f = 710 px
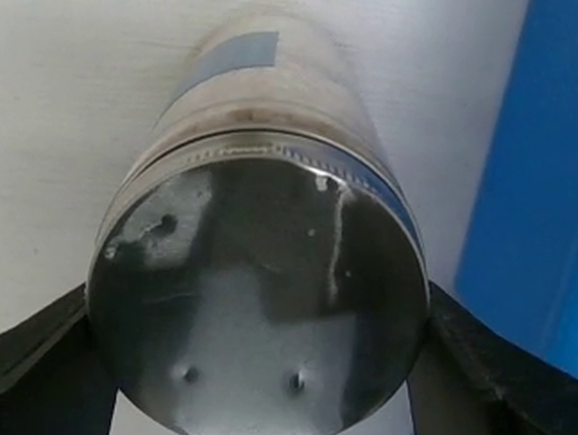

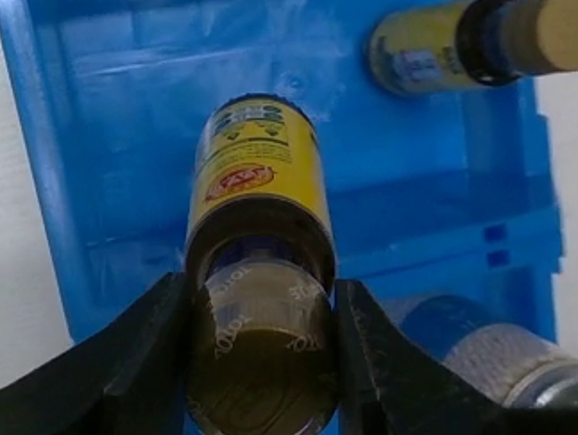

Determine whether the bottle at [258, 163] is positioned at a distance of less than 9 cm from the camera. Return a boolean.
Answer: False
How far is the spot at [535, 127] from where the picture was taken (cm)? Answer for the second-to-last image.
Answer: 22.4
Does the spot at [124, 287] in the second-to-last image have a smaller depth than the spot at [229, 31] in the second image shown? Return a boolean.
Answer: True
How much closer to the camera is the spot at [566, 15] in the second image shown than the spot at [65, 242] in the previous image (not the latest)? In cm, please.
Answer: 5.1
